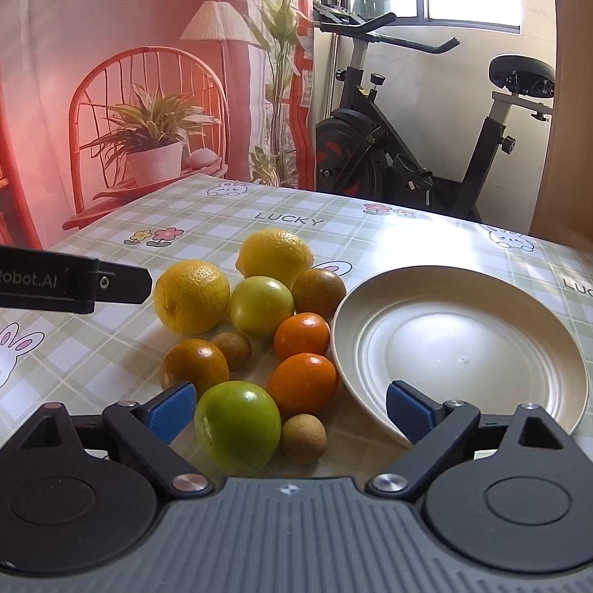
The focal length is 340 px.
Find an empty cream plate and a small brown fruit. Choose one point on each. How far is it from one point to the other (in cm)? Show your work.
Empty cream plate: pixel (460, 347), depth ~ 22.8 cm
Small brown fruit: pixel (303, 438), depth ~ 16.0 cm
Offset in the image plane ~ 12.4 cm
Depth offset = 22.8 - 16.0 = 6.8 cm
Straight-line distance = sqrt(offset in the image plane**2 + depth offset**2) = sqrt(12.4**2 + 6.8**2) = 14.1 cm
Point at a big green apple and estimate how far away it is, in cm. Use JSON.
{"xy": [236, 424], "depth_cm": 15.1}
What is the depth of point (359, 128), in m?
1.080
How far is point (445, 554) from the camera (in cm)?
3.4
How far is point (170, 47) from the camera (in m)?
0.566
